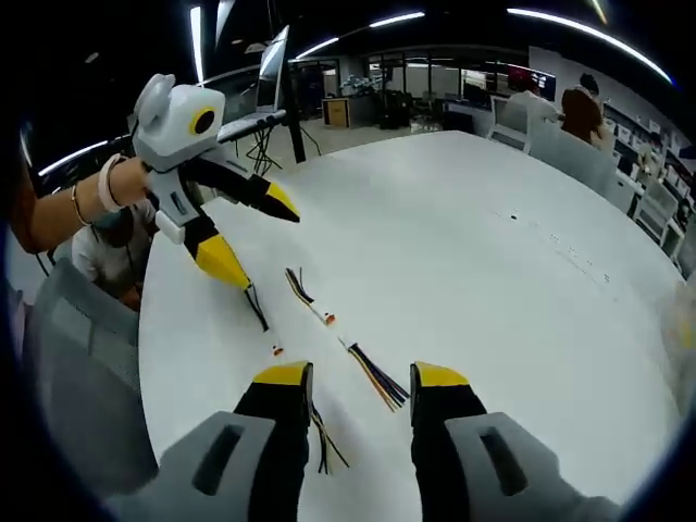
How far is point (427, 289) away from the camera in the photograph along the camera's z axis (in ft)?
0.762

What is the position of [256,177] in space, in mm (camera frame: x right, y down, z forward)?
(-102, -85, 204)

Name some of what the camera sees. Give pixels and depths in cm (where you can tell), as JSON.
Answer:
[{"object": "small plug", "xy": [277, 351], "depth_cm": 19.1}, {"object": "coloured cable", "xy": [375, 381]}, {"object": "black-wired cable", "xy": [259, 310]}]

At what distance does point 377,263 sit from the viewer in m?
0.266

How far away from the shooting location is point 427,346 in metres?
0.186

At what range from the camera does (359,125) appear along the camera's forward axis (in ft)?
14.086

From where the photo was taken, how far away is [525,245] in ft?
0.888

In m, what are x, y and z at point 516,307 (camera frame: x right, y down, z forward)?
(0.173, 0.050, 0.201)

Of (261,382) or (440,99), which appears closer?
(261,382)

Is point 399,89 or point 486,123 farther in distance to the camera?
point 399,89

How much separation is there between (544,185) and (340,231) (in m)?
0.561

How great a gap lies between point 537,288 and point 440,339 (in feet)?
0.498

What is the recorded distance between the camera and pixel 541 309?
0.192 m

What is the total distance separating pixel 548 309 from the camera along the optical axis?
190mm

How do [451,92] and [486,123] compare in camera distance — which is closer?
[486,123]

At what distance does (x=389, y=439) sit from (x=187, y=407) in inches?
7.49

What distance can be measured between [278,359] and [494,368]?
0.195m

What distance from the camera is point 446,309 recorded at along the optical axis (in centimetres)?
21.3
